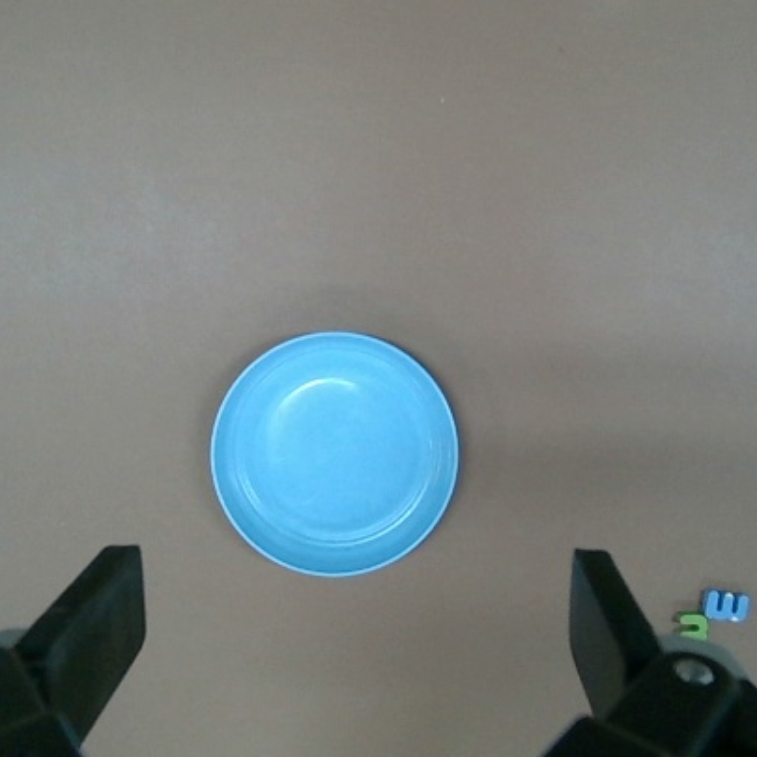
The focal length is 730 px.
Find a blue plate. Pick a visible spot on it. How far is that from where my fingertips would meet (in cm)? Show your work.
Where the fingertips would meet: pixel (356, 590), depth ≈ 16.4 cm
Blue plate: pixel (337, 453), depth ≈ 60.6 cm
Forward = object depth - fingertip depth = 60.6 - 16.4 = 44.2 cm
Right of the fingertips ≈ -4.4 cm
Down from the fingertips ≈ 5.2 cm
Straight-line distance = √(forward² + right² + down²) = √(44.2² + (-4.4)² + 5.2²) = 44.7 cm
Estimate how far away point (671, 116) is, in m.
0.61
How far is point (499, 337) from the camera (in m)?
0.61
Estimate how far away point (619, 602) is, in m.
0.13
